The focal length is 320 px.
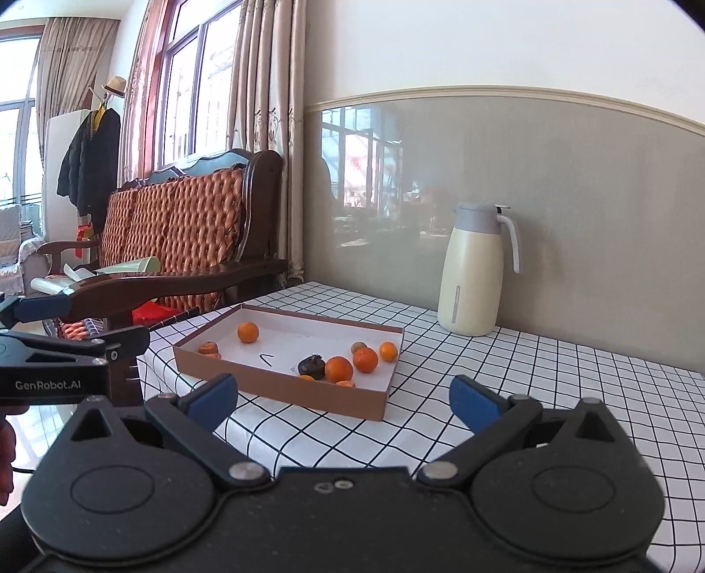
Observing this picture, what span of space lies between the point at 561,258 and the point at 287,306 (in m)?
0.65

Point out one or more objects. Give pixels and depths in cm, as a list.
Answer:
- small brownish fruit (359,346): 54.9 cm
- cream thermos jug (474,271): 61.6 cm
- dark round fruit (312,366): 47.7 cm
- quilted orange cushion (176,221): 111.9 cm
- shallow brown cardboard box (282,390): 42.1 cm

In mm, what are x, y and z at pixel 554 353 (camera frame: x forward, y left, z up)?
(572, -430, -109)

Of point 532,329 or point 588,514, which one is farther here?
point 532,329

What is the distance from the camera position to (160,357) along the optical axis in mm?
513

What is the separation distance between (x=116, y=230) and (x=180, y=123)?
2.628ft

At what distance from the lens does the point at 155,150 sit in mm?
1799

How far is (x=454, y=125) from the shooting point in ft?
2.26

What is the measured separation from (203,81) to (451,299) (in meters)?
1.73

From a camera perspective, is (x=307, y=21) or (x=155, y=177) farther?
(x=155, y=177)

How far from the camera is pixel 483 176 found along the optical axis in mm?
682

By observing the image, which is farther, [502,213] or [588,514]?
[502,213]

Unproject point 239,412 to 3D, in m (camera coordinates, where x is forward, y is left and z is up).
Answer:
(0.401, 0.137, -0.148)

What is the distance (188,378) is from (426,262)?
615 mm

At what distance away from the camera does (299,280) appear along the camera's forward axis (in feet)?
3.43

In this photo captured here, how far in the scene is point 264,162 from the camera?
2.921ft

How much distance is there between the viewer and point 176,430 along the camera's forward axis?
0.07 meters

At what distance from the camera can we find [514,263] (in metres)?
0.58
